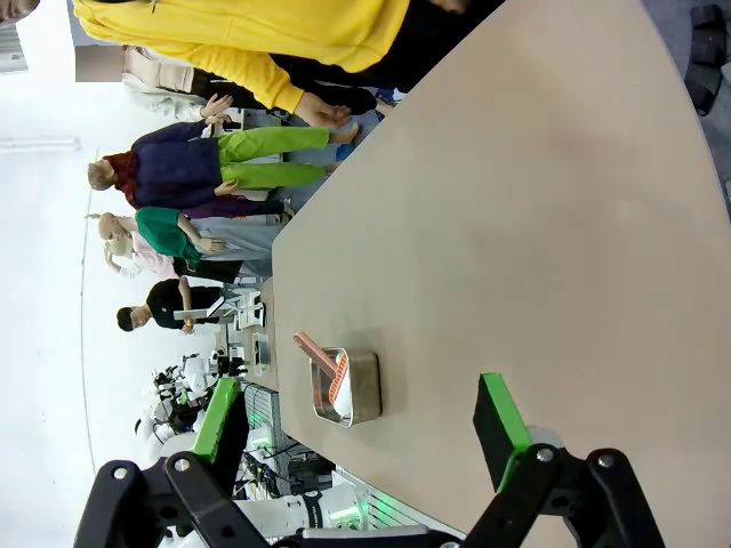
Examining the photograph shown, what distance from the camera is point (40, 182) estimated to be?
3397 millimetres

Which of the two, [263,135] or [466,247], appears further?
[263,135]

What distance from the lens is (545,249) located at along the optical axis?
1.184 feet

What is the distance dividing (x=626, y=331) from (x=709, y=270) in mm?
87

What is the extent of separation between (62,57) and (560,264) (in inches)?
178.77

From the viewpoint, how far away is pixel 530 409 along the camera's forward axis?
36.8cm

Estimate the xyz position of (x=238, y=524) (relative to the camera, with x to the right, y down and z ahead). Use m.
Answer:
(-0.028, 0.052, 0.075)

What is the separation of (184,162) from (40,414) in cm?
321.8

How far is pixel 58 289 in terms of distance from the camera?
340.6 centimetres

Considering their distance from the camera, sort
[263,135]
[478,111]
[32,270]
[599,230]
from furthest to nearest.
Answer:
[32,270] > [263,135] > [478,111] > [599,230]

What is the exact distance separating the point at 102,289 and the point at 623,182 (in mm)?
4476

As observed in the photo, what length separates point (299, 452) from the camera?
2076 mm

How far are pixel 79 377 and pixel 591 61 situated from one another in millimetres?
4539

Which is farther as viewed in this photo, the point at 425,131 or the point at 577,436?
the point at 425,131

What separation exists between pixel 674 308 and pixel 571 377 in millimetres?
115

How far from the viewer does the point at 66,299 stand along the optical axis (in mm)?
3439

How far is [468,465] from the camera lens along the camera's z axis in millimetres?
441

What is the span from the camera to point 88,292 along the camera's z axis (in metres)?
3.583

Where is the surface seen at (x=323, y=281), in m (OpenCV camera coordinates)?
(-0.091, 0.000, 0.869)

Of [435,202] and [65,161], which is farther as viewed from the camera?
[65,161]

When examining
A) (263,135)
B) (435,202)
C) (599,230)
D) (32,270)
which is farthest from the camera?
(32,270)

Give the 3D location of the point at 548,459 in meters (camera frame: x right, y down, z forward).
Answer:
(0.047, 0.046, 0.093)

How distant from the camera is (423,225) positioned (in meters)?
0.544
